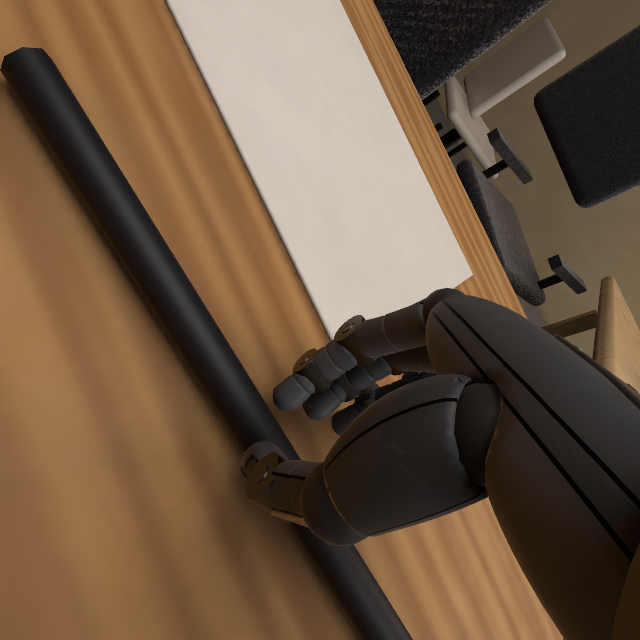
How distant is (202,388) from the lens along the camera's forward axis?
0.154m

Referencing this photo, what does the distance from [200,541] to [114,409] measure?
0.049m

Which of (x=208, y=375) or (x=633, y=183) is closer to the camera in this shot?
(x=208, y=375)

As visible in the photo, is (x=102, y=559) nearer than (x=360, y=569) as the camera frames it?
Yes

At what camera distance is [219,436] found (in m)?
0.152

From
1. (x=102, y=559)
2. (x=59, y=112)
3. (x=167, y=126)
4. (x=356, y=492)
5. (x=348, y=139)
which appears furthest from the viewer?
(x=348, y=139)

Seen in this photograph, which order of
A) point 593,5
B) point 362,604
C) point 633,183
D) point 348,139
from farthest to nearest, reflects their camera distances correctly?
point 593,5, point 633,183, point 348,139, point 362,604

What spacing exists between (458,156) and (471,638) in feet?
13.725

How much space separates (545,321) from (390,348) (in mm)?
4453

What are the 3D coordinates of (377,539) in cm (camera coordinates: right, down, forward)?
(2.6, 9.8, 19.2)

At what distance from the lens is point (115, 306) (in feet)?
0.463

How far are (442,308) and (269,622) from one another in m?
0.117

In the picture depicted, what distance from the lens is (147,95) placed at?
186mm

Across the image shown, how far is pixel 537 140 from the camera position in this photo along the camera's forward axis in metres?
3.712

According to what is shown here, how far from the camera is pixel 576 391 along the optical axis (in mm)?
68

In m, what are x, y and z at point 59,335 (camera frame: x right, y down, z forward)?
(-0.076, 0.005, 0.125)

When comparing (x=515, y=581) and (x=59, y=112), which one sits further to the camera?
(x=515, y=581)

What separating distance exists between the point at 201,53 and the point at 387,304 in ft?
0.559

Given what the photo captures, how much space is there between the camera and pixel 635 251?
11.635 feet

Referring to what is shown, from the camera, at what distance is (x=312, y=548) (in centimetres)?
15.4

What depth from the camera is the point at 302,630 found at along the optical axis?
0.489 feet

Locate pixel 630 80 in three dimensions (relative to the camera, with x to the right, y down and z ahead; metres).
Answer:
(0.932, -0.719, 1.290)

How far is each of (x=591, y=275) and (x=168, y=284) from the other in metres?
4.371
